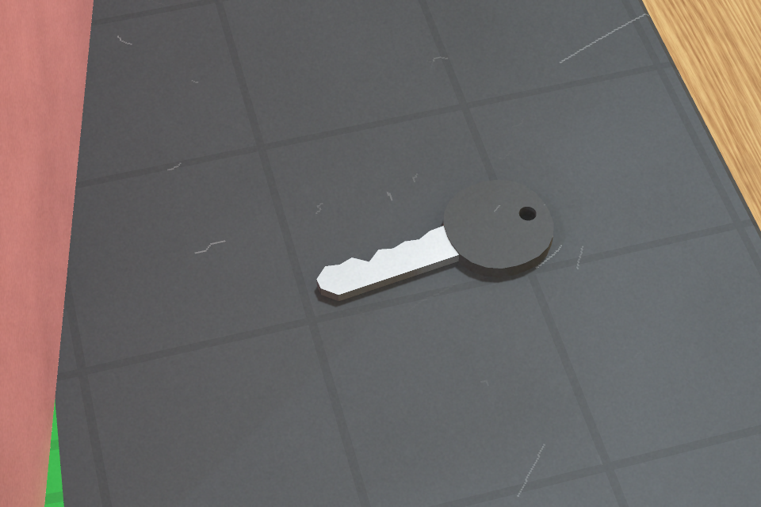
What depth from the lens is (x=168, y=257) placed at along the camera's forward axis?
342 mm

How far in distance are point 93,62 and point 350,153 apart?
0.230 feet

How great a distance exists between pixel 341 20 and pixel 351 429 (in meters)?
0.118

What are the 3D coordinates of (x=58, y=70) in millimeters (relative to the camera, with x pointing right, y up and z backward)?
(-71, 41, -335)

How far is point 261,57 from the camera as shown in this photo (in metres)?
0.377

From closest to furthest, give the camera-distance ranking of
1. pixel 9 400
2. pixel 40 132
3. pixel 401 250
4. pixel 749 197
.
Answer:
pixel 9 400, pixel 40 132, pixel 401 250, pixel 749 197

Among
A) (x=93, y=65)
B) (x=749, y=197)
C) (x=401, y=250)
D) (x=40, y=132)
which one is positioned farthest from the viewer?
(x=749, y=197)

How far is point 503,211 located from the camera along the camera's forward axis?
0.346 metres

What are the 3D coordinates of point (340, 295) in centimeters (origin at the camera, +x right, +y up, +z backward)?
(-0.9, -0.9, -33.3)

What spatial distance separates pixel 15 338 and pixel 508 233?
116 millimetres

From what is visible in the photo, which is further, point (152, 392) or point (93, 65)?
point (93, 65)

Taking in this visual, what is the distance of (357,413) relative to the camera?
31.9 centimetres

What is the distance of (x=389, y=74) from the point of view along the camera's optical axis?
37.4 cm

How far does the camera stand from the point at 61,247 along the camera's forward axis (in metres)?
0.333

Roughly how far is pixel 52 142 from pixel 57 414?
0.059 meters

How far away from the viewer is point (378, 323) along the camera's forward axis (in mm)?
332

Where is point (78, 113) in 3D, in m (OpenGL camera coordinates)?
(-0.072, 0.033, -0.359)

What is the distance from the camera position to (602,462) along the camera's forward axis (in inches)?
12.32

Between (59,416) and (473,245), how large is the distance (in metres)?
0.098

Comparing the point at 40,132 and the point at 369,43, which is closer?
the point at 40,132

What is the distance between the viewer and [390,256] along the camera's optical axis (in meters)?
0.339

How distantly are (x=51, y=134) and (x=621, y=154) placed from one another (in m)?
0.133

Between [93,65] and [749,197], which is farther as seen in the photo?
[749,197]
